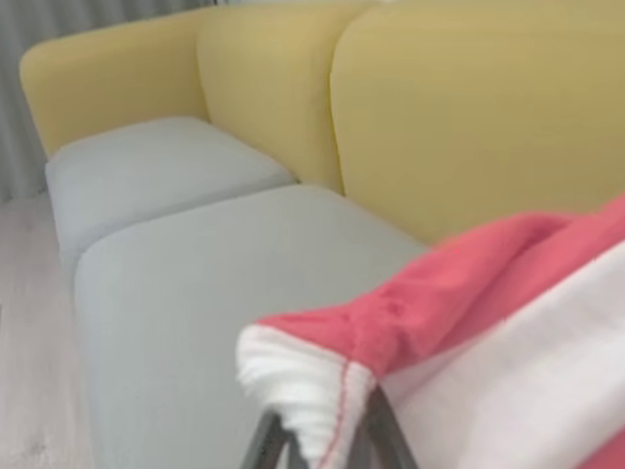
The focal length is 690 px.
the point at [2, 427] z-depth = 145 cm
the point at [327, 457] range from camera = 8 cm
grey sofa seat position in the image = [211, 280]
